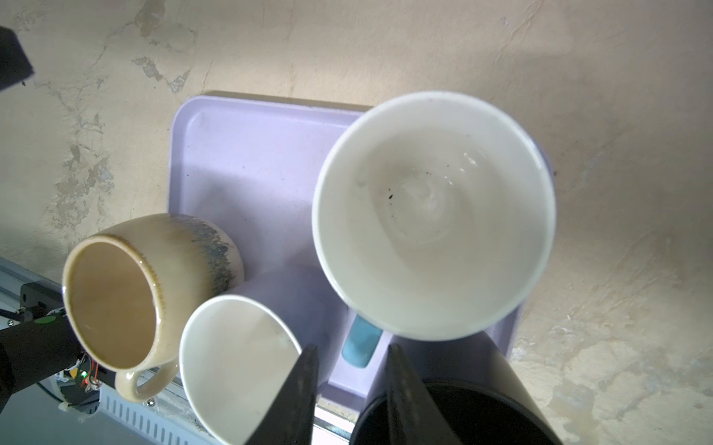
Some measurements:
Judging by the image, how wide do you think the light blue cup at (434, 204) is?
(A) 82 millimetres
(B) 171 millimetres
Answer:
(A)
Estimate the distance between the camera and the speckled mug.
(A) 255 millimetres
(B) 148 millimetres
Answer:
(B)
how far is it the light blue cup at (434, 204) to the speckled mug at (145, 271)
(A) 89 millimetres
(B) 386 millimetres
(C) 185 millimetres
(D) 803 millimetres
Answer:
(C)
